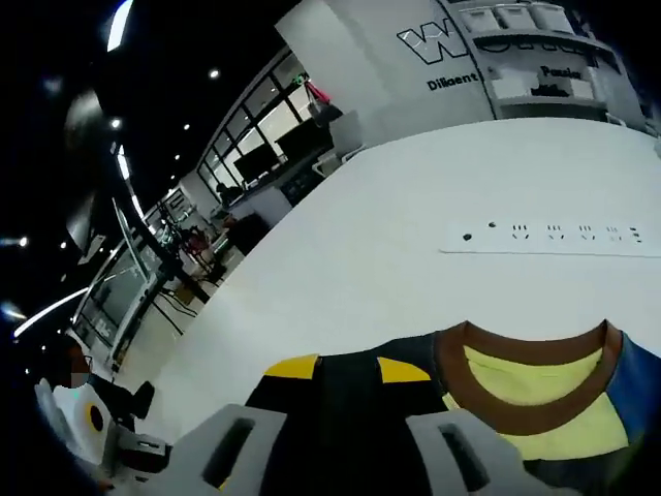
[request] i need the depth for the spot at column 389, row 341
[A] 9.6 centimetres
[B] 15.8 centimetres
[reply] B
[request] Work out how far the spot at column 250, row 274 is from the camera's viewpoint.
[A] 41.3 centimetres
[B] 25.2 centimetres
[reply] A
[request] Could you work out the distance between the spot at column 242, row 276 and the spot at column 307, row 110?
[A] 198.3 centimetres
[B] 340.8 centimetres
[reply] B
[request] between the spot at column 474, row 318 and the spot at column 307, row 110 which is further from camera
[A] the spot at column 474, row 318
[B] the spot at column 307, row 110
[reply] B
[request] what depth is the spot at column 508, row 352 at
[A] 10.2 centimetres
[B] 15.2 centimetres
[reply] A
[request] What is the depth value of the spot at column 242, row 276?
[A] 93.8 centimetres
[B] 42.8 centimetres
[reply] B
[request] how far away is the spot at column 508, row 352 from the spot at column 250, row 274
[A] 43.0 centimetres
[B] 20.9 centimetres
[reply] A
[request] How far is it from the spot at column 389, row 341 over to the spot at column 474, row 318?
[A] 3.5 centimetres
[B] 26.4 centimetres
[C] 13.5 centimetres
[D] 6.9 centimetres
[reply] D
